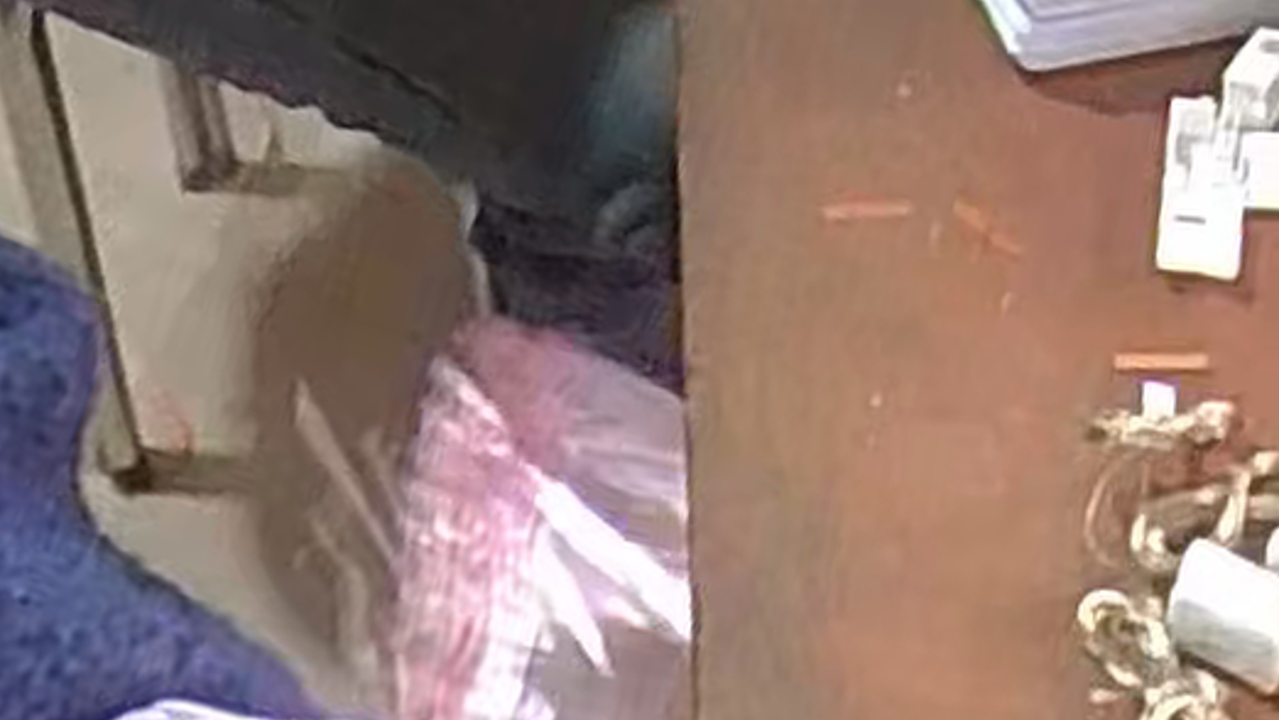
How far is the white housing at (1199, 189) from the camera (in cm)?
47.6
